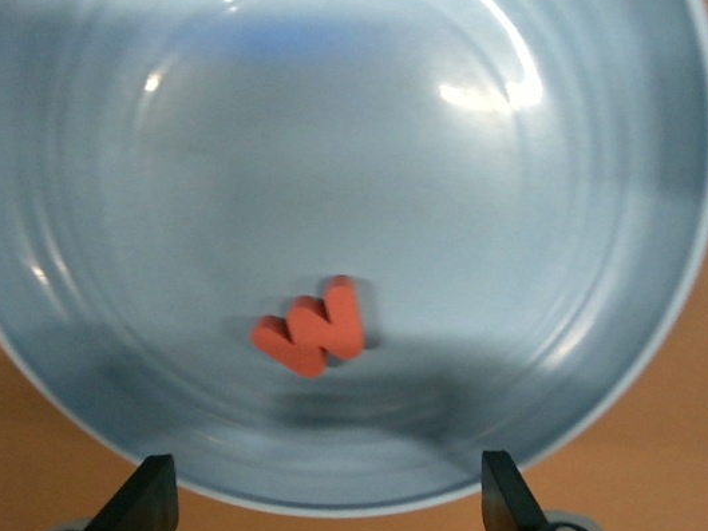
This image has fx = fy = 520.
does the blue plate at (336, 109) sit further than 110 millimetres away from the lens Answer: Yes.
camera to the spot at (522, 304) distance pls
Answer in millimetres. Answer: 158 millimetres.
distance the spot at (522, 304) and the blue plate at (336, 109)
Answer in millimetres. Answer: 80 millimetres.
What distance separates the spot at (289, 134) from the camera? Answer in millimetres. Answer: 146 millimetres.
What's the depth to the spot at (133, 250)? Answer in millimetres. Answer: 158 millimetres.
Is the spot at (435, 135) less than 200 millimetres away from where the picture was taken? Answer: Yes.
